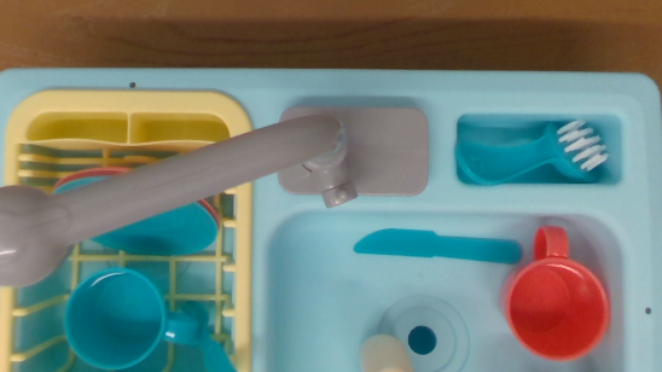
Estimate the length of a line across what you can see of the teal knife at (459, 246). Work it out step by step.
Physical size ≈ 10.3 cm
Endpoints: (361, 239), (522, 251)
Size in the image = sqrt((522 - 361)^2 + (251 - 239)^2) = 161 px
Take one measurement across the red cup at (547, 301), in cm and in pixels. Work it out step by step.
Physical size ≈ 6.1 cm
Endpoints: (511, 327), (590, 271)
Size in the image = sqrt((590 - 511)^2 + (327 - 271)^2) = 97 px
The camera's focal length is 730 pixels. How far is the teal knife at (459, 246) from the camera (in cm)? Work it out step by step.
Distance from the camera = focal length * physical size / size in the image = 730 * 10.3 / 161 = 46.7 cm
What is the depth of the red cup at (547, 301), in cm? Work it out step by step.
Distance from the camera = focal length * physical size / size in the image = 730 * 6.1 / 97 = 45.9 cm
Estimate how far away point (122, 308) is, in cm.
47.7
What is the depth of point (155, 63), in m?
0.540
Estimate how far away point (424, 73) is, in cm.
42.9
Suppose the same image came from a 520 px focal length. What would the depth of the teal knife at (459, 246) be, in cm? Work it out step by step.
Distance from the camera = focal length * physical size / size in the image = 520 * 10.3 / 161 = 33.3 cm
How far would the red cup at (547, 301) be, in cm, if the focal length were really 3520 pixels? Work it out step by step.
Distance from the camera = focal length * physical size / size in the image = 3520 * 6.1 / 97 = 221.4 cm
